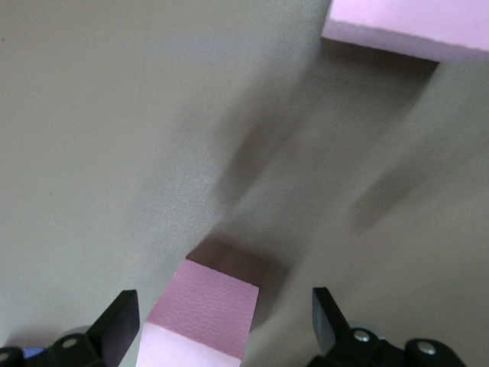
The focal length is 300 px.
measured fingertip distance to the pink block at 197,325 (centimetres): 3.1
